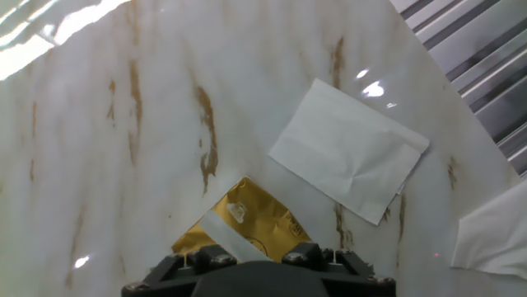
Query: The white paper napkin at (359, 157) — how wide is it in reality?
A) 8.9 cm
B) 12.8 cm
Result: B)
